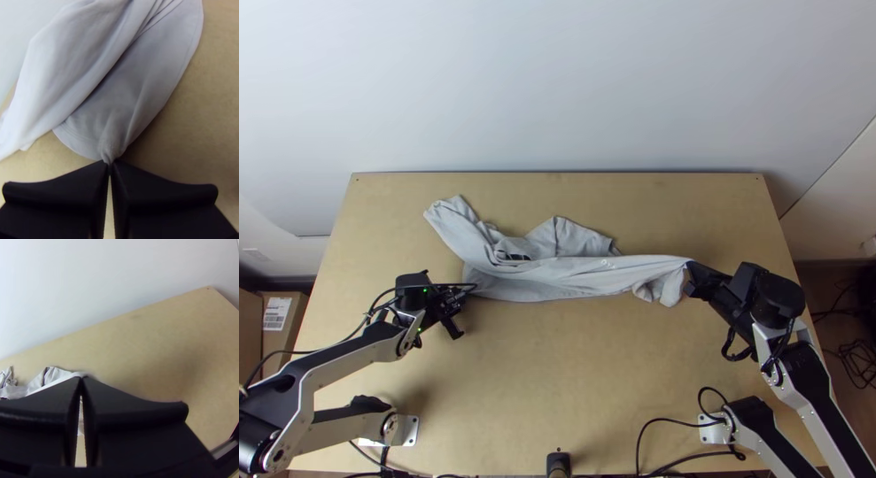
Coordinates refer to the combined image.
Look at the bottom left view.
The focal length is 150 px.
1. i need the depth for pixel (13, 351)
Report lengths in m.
0.635 m
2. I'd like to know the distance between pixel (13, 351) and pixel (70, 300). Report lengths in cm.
43.4 cm
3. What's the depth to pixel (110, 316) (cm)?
55.0 cm
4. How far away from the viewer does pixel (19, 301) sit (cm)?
45.2 cm
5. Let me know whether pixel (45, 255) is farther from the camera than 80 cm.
No
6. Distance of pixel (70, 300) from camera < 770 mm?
Yes
